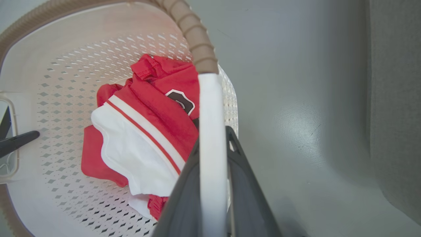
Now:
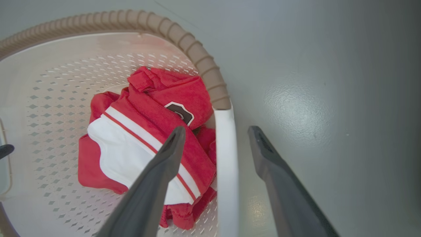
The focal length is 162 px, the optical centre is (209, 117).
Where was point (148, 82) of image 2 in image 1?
[150, 70]
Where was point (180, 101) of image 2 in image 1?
[180, 88]
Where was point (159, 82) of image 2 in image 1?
[161, 70]
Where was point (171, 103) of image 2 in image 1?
[172, 91]
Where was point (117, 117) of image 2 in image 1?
[119, 104]
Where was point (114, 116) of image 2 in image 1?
[116, 104]
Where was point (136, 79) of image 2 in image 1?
[139, 67]
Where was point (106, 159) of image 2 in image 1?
[107, 148]
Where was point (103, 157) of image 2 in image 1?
[105, 146]
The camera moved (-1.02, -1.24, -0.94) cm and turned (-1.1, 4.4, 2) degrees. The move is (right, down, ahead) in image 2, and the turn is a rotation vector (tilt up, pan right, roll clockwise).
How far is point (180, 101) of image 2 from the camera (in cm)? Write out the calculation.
Match in image 1: (180, 88)
Lens distortion: small
With the camera's turn undone = (180, 88) rotated by (1.1, -4.4, -2) degrees = (166, 86)
Disparity in y = 86 − 101 = -15 px
Pixels from centre = 86 − 117 = -31 px
Depth = (focal length × move down − pixels from centre × move ahead) / disparity = (162 × (-1.24) − (-31) × (-0.94)) / (-15) = (-200.88 − 29.14) / (-15) = -230.02 / (-15) = 15.3 cm
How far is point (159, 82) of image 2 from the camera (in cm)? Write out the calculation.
Match in image 1: (161, 70)
Lens distortion: small
With the camera's turn undone = (161, 70) rotated by (1.1, -4.4, -2) degrees = (145, 67)
Disparity in y = 67 − 82 = -15 px
Pixels from centre = 67 − 117 = -50 px
Depth = (focal length × move down − pixels from centre × move ahead) / disparity = (162 × (-1.24) − (-50) × (-0.94)) / (-15) = (-200.88 − 47) / (-15) = -247.88 / (-15) = 16.5 cm
